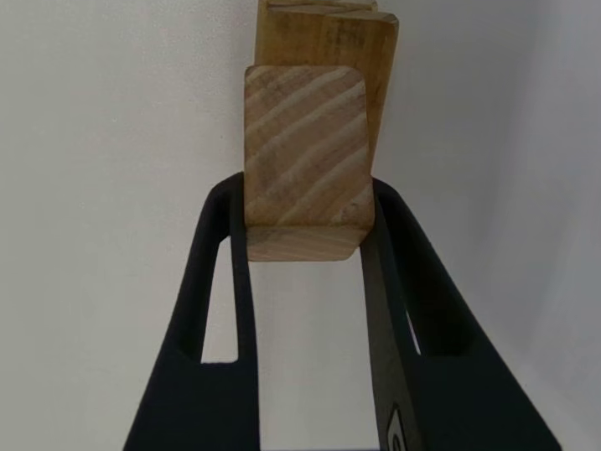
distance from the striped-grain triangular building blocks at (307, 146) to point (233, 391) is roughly 54 mm
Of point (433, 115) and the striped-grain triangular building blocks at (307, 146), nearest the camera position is the striped-grain triangular building blocks at (307, 146).
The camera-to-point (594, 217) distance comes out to 182 mm.
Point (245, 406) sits 74 mm from the camera.
